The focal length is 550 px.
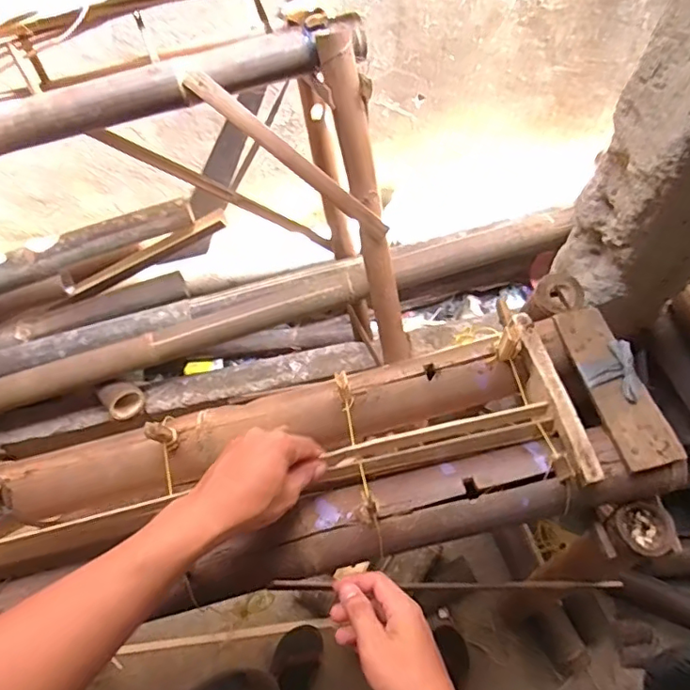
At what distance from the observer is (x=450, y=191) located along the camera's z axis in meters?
1.56

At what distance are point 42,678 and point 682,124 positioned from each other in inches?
27.03

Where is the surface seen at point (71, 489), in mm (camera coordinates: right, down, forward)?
(-285, 151, 575)

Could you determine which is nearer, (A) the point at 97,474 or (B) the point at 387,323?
(A) the point at 97,474

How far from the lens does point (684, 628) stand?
4.206 feet

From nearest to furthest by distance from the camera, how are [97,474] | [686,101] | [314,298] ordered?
[686,101] < [97,474] < [314,298]

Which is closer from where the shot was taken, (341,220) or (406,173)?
(341,220)

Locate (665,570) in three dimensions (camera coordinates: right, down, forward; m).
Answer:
(0.764, 0.537, 1.312)

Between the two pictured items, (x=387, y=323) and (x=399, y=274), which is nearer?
(x=387, y=323)

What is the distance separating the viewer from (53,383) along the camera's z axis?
117.6cm

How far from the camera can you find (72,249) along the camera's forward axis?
1.23 m

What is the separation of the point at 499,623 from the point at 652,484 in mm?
909

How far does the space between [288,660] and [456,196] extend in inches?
50.21

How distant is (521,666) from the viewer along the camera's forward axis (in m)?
1.26

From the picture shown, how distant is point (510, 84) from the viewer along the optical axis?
128.3 cm

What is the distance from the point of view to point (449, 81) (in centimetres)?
123.8

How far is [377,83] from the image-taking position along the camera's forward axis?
1199mm

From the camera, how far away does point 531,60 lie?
48.56 inches

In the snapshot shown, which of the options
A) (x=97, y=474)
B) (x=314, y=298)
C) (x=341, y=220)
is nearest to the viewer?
(x=97, y=474)

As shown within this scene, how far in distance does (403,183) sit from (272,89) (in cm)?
46.1

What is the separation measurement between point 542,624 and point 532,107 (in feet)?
4.04

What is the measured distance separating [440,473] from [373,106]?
0.98m

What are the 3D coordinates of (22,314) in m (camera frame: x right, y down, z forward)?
(-0.761, -0.072, 1.296)
